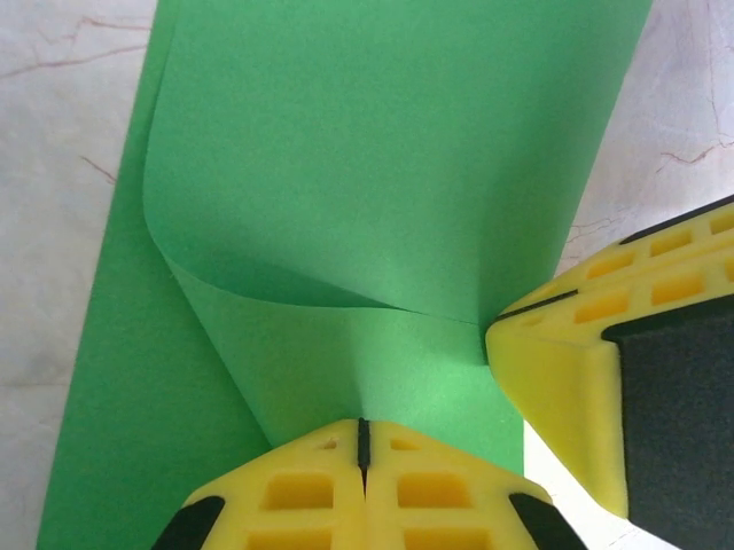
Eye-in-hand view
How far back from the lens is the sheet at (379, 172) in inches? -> Around 3.3 inches
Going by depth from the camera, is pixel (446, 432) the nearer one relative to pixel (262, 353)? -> No
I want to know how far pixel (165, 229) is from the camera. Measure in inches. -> Around 2.6 inches
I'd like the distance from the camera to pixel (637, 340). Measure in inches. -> Around 2.6 inches
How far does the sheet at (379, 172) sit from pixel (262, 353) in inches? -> Around 1.5 inches
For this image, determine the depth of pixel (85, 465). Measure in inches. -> Around 2.7 inches
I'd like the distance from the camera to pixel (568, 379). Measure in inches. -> Around 3.0 inches
